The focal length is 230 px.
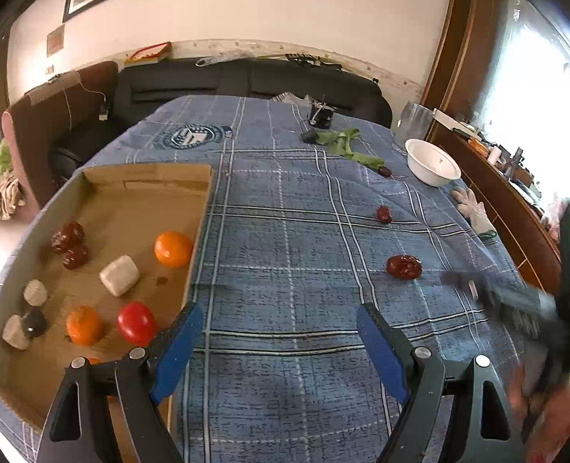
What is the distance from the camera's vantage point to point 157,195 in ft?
0.824

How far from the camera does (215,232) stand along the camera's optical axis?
23.4 centimetres

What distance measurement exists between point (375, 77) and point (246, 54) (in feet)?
2.771

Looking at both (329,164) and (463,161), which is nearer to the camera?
(329,164)

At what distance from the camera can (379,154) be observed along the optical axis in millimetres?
481

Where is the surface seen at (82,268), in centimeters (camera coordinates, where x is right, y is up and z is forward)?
(-19.5, -3.3, 15.7)

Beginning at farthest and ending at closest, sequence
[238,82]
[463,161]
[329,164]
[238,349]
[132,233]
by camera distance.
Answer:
[238,82] > [463,161] > [329,164] > [132,233] > [238,349]

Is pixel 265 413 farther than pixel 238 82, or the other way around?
pixel 238 82

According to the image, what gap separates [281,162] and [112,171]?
252 millimetres

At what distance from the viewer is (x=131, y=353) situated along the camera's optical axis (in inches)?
2.47

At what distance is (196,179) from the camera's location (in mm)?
259

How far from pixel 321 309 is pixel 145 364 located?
0.158 m

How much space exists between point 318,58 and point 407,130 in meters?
1.079

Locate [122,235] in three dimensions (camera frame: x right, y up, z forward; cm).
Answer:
(-16.9, -0.2, 19.8)

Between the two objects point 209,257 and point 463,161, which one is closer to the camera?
point 209,257

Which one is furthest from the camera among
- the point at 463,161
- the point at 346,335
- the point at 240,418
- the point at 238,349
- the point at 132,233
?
the point at 463,161

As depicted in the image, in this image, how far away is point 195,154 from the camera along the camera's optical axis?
1.006ft

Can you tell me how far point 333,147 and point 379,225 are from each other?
8.34 inches

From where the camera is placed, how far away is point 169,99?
1108 mm

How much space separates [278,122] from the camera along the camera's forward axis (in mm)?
496

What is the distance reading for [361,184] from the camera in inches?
13.99

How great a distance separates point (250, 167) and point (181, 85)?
1.234m

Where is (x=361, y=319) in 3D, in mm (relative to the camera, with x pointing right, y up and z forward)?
(39, -44, 105)
